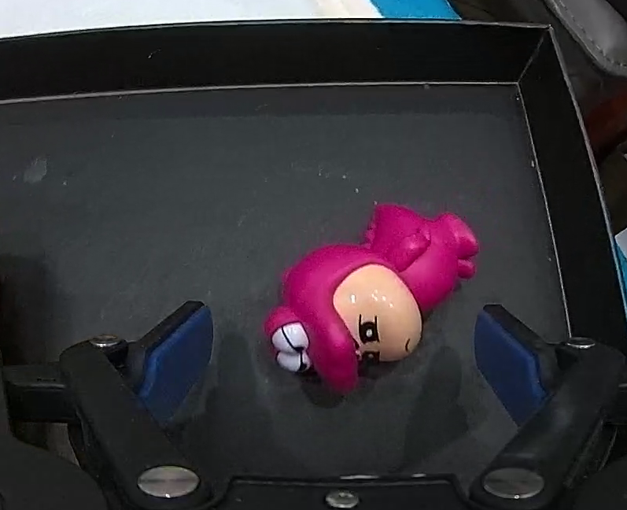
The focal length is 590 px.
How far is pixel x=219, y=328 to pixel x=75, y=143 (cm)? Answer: 8.7 cm.
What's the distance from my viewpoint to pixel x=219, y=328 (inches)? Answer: 7.2 in.
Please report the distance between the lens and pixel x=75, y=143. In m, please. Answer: 0.200 m.
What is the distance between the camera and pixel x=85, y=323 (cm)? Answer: 18.1 cm.
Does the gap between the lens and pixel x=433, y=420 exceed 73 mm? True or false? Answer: True.
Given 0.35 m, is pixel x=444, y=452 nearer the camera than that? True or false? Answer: True.
